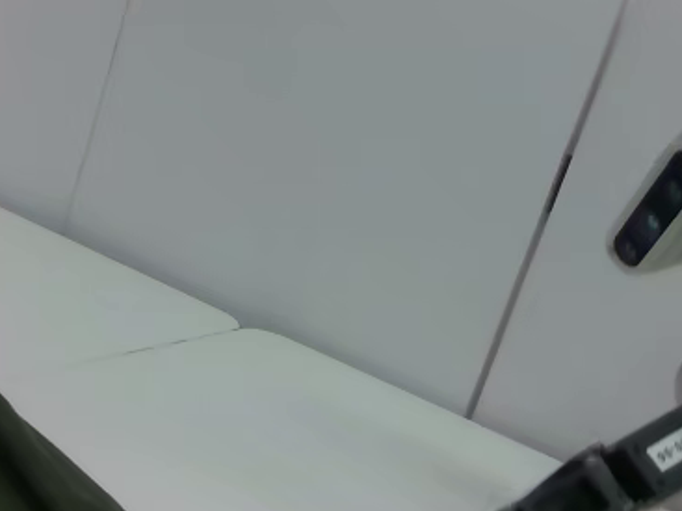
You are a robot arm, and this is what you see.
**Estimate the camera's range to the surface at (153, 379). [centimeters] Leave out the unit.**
69.7

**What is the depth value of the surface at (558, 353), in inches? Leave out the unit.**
33.0

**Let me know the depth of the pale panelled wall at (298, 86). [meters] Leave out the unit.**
0.902

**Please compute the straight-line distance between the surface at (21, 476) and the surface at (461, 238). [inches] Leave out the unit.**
17.9

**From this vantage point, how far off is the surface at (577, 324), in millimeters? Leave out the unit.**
834

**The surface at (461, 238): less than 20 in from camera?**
no

